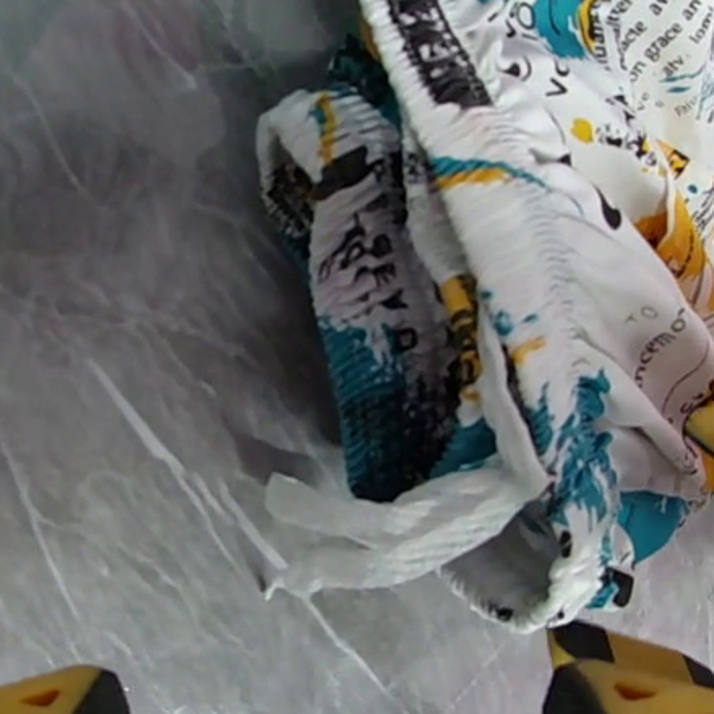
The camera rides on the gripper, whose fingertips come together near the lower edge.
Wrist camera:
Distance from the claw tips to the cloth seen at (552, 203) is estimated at 0.105m.
